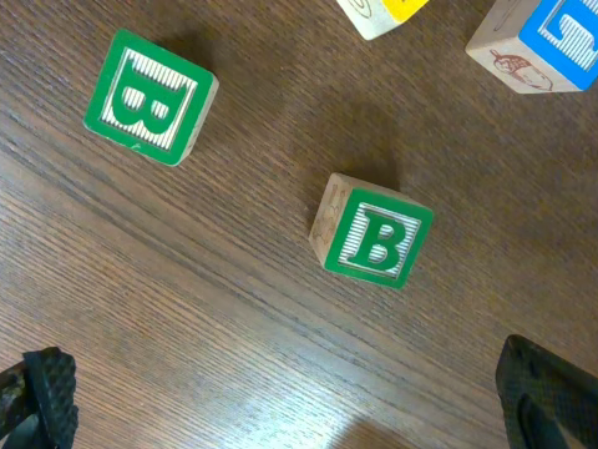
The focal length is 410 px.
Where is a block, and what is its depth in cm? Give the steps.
Location: (152, 99)
Endpoints: (100, 77), (202, 123)
Apparent span = √((202 − 100)² + (123 − 77)²) = 112 px
Real span ≈ 3.1 cm
Depth = focal length × real span ÷ apparent span = 410 × 3.1 ÷ 112 = 11.3 cm
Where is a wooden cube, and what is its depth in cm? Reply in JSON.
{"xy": [385, 19], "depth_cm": 12.2}
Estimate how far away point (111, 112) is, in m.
0.118
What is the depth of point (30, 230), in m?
0.155
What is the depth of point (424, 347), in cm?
18.4
